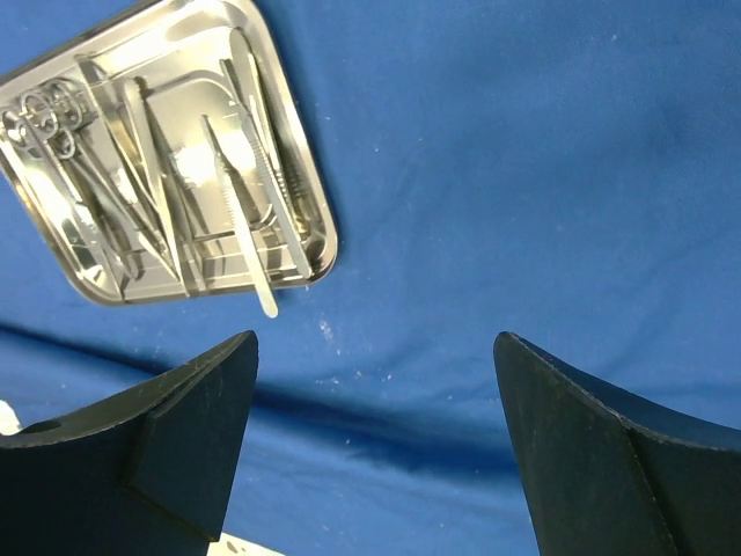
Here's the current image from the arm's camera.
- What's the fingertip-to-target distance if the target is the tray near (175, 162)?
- Roughly 19.8 centimetres
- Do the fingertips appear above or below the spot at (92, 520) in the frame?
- Above
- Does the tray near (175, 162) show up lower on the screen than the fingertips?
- No
